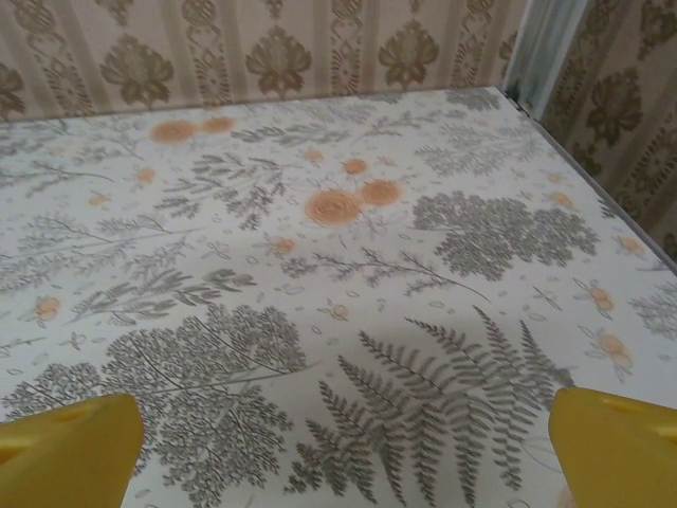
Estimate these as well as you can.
What is the distance between the camera and pixel (623, 381)? Reply in plain English. The distance between the camera and pixel (623, 381) comes out to 0.220 meters.
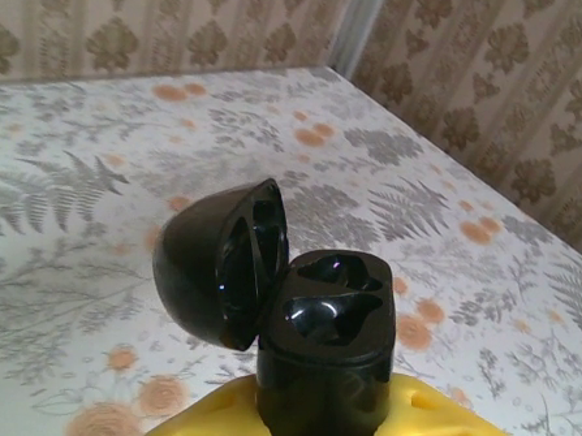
What is the distance between the camera and pixel (304, 3)? Reply in plain English. The distance between the camera and pixel (304, 3) comes out to 0.796 meters.
